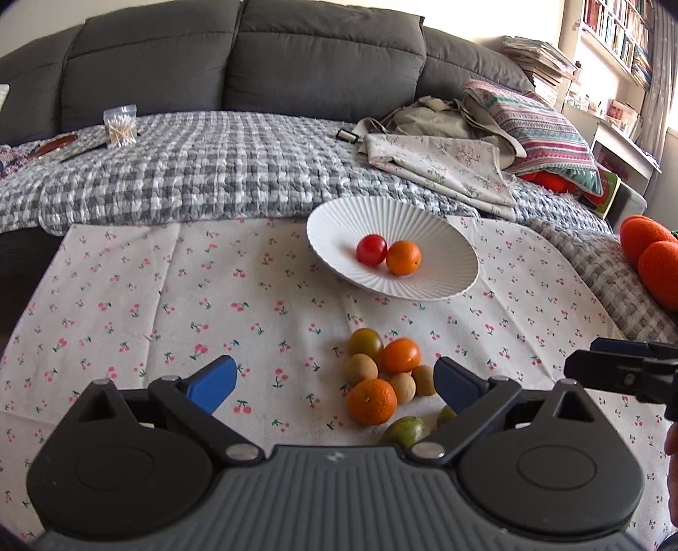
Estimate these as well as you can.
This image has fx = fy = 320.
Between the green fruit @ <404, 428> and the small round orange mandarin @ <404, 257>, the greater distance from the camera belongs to the small round orange mandarin.
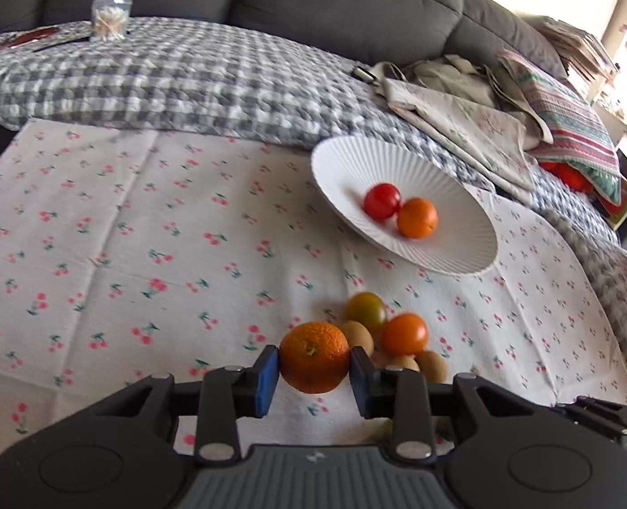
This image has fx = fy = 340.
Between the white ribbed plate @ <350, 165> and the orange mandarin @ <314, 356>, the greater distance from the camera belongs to the white ribbed plate.
